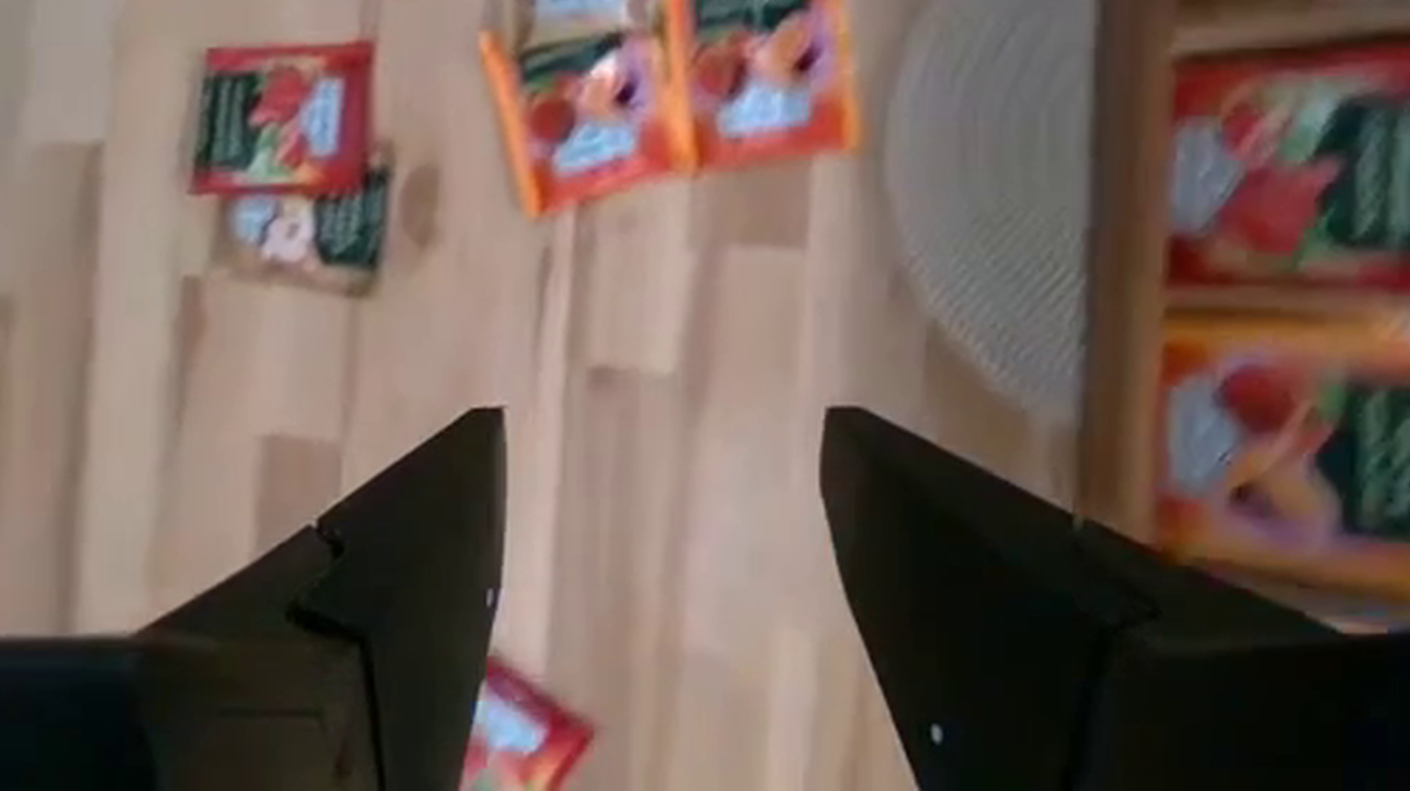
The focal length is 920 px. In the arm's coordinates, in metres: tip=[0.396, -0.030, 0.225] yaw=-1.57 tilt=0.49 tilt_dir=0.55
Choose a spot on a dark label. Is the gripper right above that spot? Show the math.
Dark label: pixel (1394, 454)
Going straight down, the gripper lands at: (793, 368)
Error right in the image ≈ 0.155 m
Error up in the image ≈ -0.017 m
Image right, in the arm's axes = (cos(yaw), sin(yaw)) = (cos(-1.57), sin(-1.57)) = (0.001, -1.000)
Image up, in the arm's axes = (-sin(yaw), cos(yaw)) = (1.000, 0.001)
Move = error right · image right + error up · image up = 0.155 · (0.001, -1.000) + (-0.017) · (1.000, 0.001) = (-0.017, -0.155) m
New position = tip + move = (0.396, -0.030) + (-0.017, -0.155) = (0.379, -0.185) m
Distance to move = √((-0.017)² + (-0.155)²) = 0.156 m
Lined up (within 0.02 m)? 0.156 ≥ 0.02, so no
